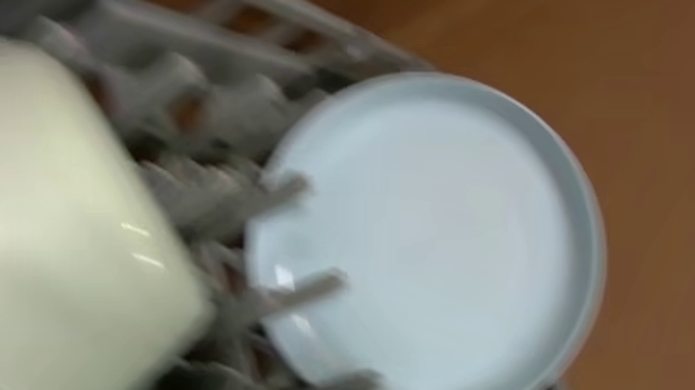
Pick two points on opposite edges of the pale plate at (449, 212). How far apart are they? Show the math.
Actual size ≈ 18.7 cm
Edge pixels: (279, 151), (576, 352)
Apparent size = √((576 - 279)² + (352 - 151)²) = 359 px
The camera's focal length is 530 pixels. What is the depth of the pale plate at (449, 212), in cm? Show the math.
Distance from the camera = focal length · actual size / apparent size = 530 · 18.7 / 359 = 27.6 cm
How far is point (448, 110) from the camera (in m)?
0.293
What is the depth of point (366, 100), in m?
0.293
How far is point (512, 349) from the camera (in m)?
0.281
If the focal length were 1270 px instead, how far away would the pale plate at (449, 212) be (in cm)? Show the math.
Distance from the camera = focal length · actual size / apparent size = 1270 · 18.7 / 359 = 66.2 cm
